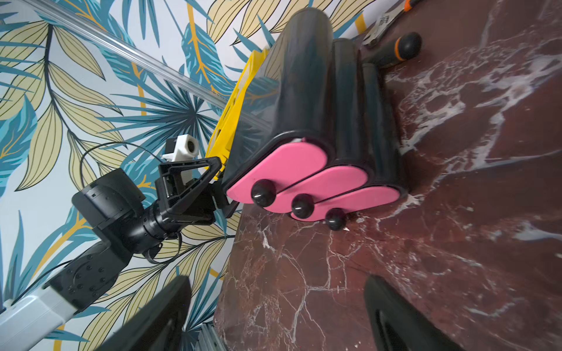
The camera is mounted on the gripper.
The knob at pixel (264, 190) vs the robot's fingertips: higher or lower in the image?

higher

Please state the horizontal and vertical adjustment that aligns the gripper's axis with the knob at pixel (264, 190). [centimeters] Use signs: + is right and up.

[-1.4, -2.5]

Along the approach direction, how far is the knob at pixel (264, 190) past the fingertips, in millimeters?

123

